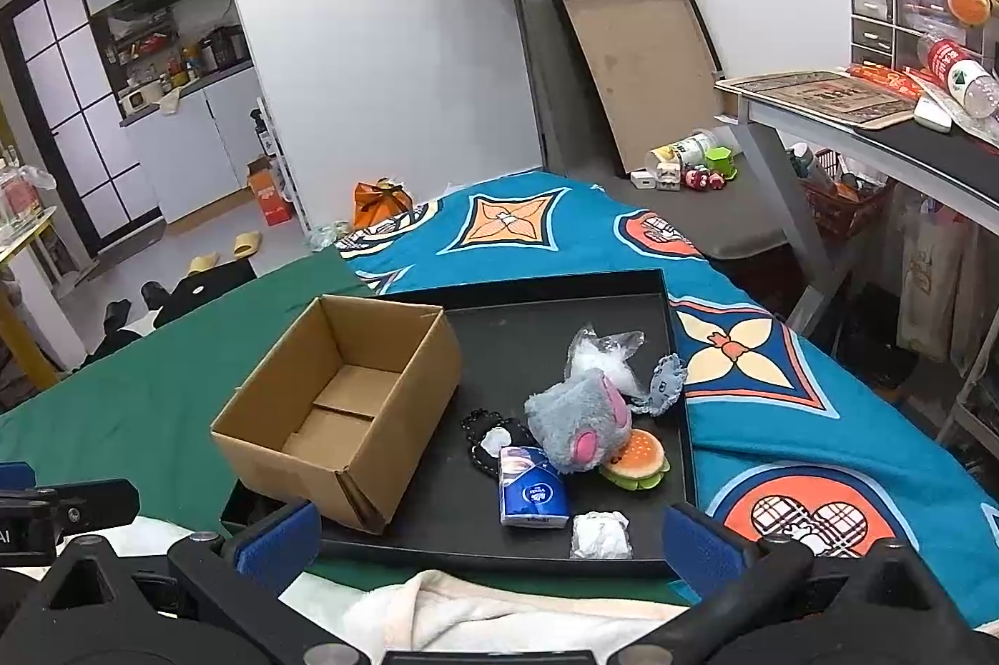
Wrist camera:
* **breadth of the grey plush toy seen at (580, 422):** 3.0 inches
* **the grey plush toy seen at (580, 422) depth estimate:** 15.8 inches
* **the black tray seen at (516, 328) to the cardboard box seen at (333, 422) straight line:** 9.1 inches
